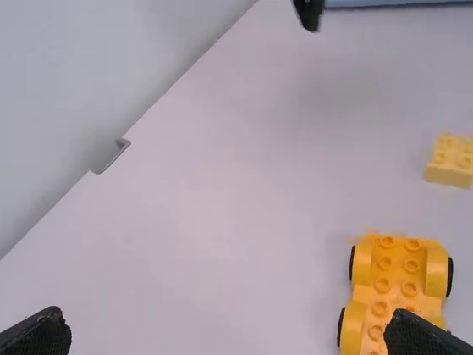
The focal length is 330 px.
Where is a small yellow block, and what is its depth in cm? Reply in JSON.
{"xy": [452, 165], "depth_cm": 25.2}
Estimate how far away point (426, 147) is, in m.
0.292
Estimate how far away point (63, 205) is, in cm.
44.2
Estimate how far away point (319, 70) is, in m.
0.414
